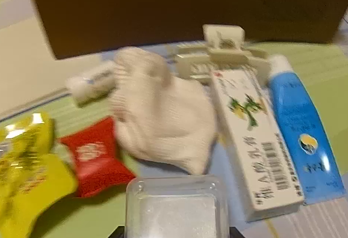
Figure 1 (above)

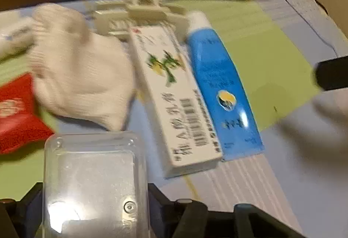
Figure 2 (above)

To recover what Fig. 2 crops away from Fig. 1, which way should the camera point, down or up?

up

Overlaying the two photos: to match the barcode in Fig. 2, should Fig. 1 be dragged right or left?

left

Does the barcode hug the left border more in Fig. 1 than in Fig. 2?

no

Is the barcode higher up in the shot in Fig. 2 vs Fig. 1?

yes

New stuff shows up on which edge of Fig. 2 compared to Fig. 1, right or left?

right

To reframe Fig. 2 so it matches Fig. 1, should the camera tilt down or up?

up

